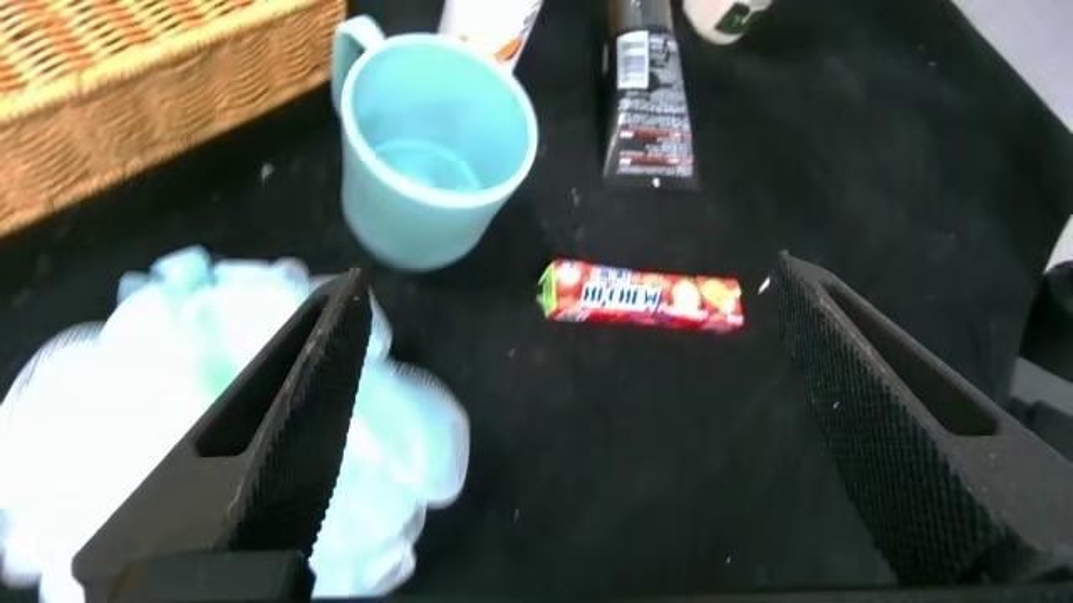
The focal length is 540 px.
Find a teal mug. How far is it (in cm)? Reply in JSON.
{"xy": [433, 108], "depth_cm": 25.6}
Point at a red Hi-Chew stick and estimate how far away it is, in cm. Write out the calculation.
Pixel: (590, 293)
Edges: (640, 324), (643, 274)
Size in pixels = √((643 − 640)² + (324 − 274)²) = 50 px
Physical size ≈ 2.9 cm
Distance from the camera = focal length × physical size ÷ size in pixels = 540 × 2.9 ÷ 50 = 31.3 cm
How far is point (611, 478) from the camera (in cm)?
28.7
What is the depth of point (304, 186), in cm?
28.3
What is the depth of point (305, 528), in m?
0.087
